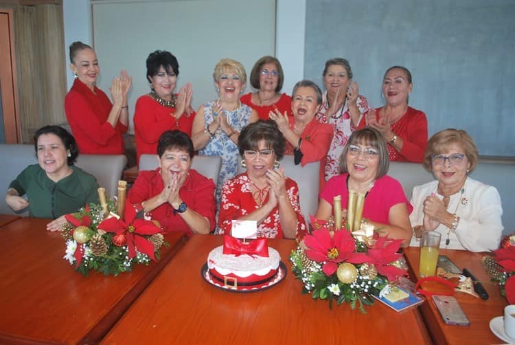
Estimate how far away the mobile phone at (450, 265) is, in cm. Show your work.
Opposite edges: (437, 260), (462, 271)
True size across the line of sight ≈ 10.8 cm
Apparent size = √((462 − 437)² + (271 − 260)²) = 27 px
Focal length ≈ 420 px
Distance from the camera = focal length × true size / apparent size = 420 × 10.8 / 27 = 168.0 cm
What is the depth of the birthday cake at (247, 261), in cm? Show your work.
Opposite edges: (205, 263), (280, 262)
True size across the line of sight ≈ 27.4 cm
Apparent size = √((280 − 205)² + (263 − 262)²) = 75 px
Distance from the camera = focal length × true size / apparent size = 420 × 27.4 / 75 = 153.4 cm
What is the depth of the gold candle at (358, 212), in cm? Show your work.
Opposite edges: (361, 193), (356, 230)
True size across the line of sight ≈ 13.2 cm
Apparent size = √((361 − 356)² + (230 − 193)²) = 37 px
Distance from the camera = focal length × true size / apparent size = 420 × 13.2 / 37 = 149.8 cm
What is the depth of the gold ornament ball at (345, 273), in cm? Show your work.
Opposite edges: (347, 262), (347, 284)
True size across the line of sight ≈ 6.7 cm
Apparent size = 284 − 262 = 22 px
Distance from the camera = focal length × true size / apparent size = 420 × 6.7 / 22 = 127.9 cm
